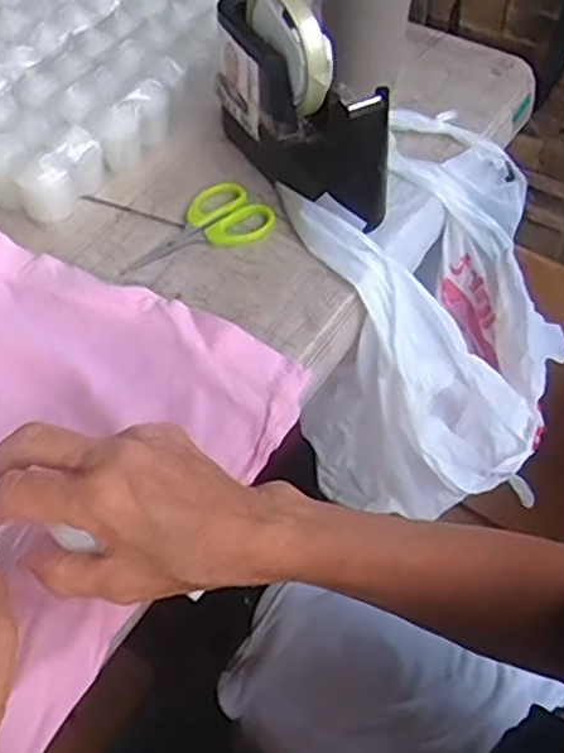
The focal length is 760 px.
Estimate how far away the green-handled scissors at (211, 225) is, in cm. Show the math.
Opposite edges: (124, 267), (272, 230)
True span across the line of sight ≈ 10.8 cm
Span in the image = √((272 - 124)² + (267 - 230)²) = 153 px
Distance from the camera = focal length · true span / span in the image = 760 · 10.8 / 153 = 53.6 cm
